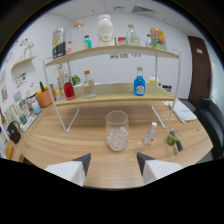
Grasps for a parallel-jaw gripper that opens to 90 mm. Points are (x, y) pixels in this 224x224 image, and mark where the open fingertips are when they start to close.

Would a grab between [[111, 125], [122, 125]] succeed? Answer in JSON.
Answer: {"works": false, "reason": "too_narrow"}

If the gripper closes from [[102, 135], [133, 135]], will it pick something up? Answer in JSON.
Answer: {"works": false, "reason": "slips"}

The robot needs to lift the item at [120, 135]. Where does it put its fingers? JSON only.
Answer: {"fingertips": [[103, 126], [131, 124]]}

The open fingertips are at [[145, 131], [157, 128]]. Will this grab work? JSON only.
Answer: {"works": true}

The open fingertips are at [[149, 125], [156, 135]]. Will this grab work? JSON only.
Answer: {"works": true}

